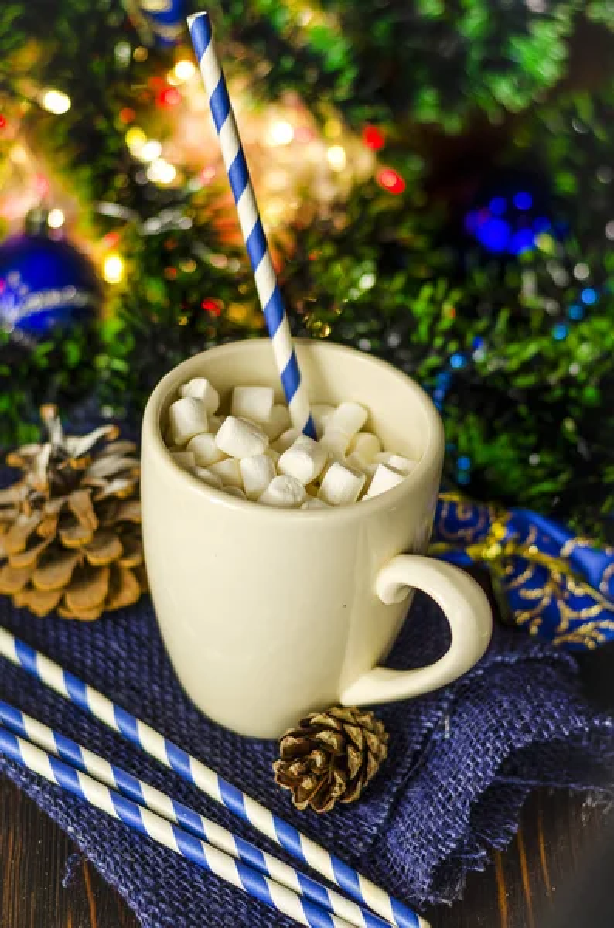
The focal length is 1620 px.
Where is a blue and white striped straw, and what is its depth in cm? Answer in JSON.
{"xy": [252, 223], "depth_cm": 47.4}
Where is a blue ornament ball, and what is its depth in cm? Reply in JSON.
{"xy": [511, 214], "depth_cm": 63.6}
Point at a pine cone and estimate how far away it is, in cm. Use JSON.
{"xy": [331, 757], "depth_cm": 47.4}
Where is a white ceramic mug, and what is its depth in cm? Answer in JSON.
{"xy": [300, 565], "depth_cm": 44.3}
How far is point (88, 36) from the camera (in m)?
0.592
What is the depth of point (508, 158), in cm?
65.8
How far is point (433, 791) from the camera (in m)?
0.476
